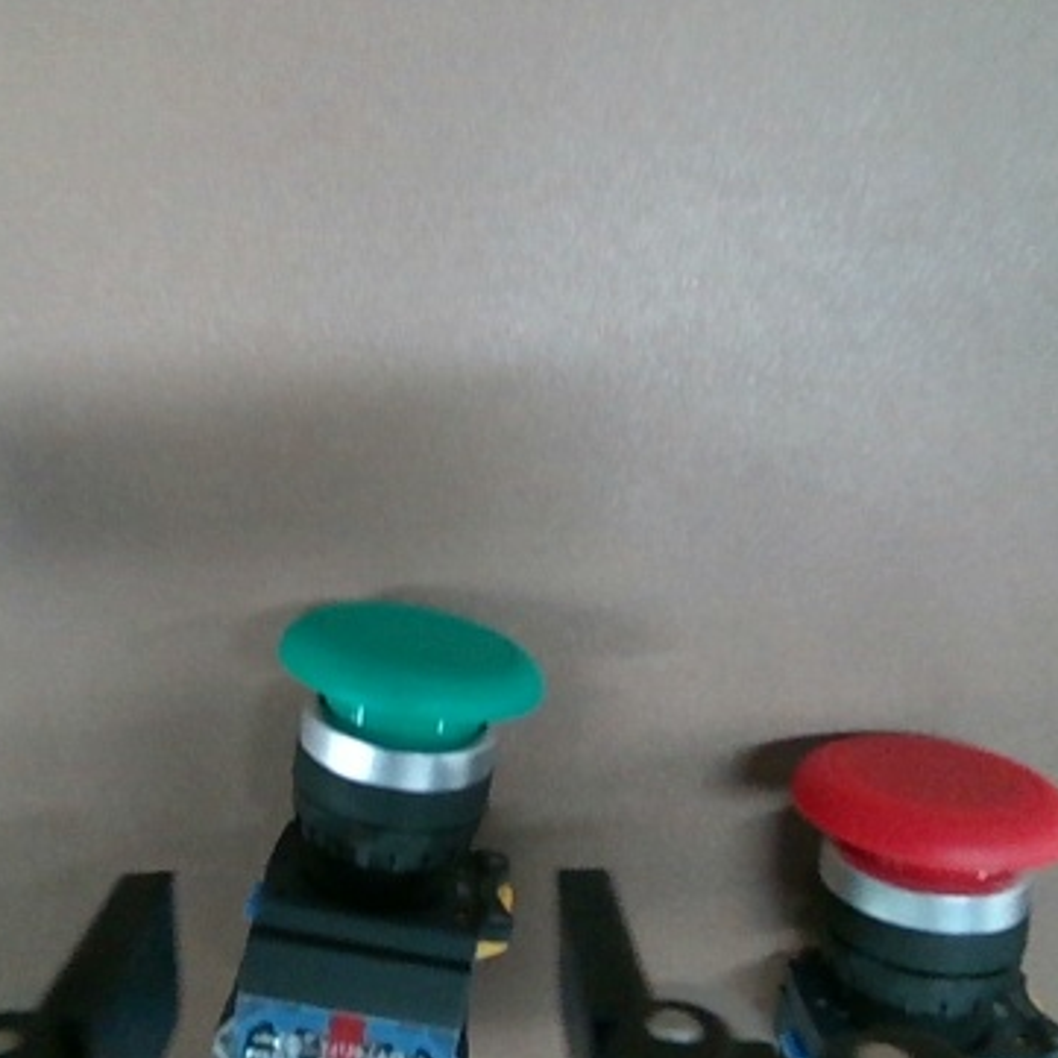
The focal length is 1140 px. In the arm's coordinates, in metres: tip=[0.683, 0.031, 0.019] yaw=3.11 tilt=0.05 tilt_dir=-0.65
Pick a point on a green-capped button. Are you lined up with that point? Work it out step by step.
Green-capped button: at (405, 666)
Going straight down, the gripper lands at: (363, 924)
Offset right in the picture: about 0.008 m
Offset up in the picture: about 0.039 m
Picture right, in the arm's axes = (cos(yaw), sin(yaw)) = (cos(3.11), sin(3.11)) = (-1.000, 0.032)
Picture up, in the arm's axes = (-sin(yaw), cos(yaw)) = (-0.032, -1.000)
Move = offset right * picture right + offset up * picture up = 0.008 * (-1.000, 0.032) + 0.039 * (-0.032, -1.000) = (-0.009, -0.039) m
New position = tip + move = (0.683, 0.031) + (-0.009, -0.039) = (0.674, -0.008) m
Distance to move = sqrt((-0.009)^2 + (-0.039)^2) = 0.040 m
Lined up (within 0.02 m)? 0.040 >= 0.02, so no
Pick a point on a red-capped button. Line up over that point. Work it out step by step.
Red-capped button: at (933, 816)
Going straight down, the gripper lands at: (363, 924)
Offset right in the picture: about 0.079 m
Offset up in the picture: about 0.019 m
Picture right, in the arm's axes = (cos(yaw), sin(yaw)) = (cos(3.11), sin(3.11)) = (-1.000, 0.032)
Picture up, in the arm's axes = (-sin(yaw), cos(yaw)) = (-0.032, -1.000)
Move = offset right * picture right + offset up * picture up = 0.079 * (-1.000, 0.032) + 0.019 * (-0.032, -1.000) = (-0.080, -0.016) m
New position = tip + move = (0.683, 0.031) + (-0.080, -0.016) = (0.603, 0.015) m
Distance to move = sqrt((-0.080)^2 + (-0.016)^2) = 0.082 m
Already lined up (within 0.02 m)? 0.082 >= 0.02, so no
